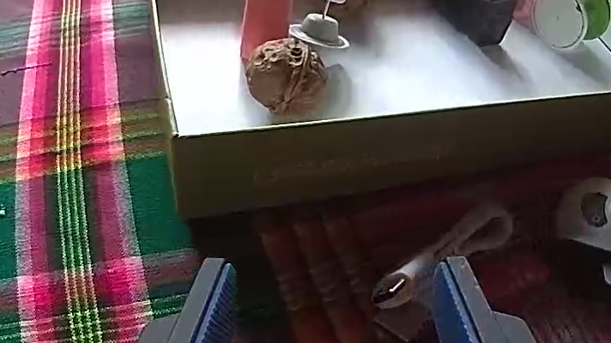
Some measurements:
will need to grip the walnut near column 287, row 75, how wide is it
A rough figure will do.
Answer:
around 0.03m
